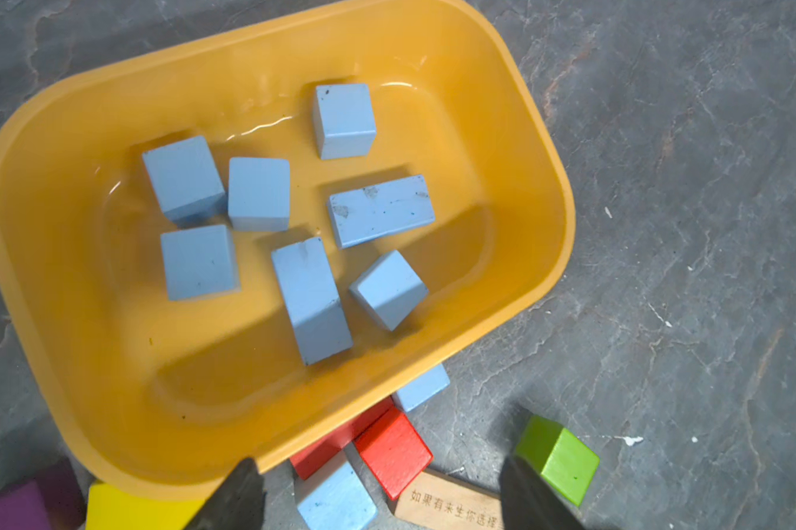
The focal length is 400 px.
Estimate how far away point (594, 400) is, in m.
0.270
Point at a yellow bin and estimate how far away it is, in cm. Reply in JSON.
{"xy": [22, 253], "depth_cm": 14.9}
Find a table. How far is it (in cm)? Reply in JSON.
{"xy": [675, 191], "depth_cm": 31.9}
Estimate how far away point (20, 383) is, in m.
0.190
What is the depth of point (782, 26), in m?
0.387
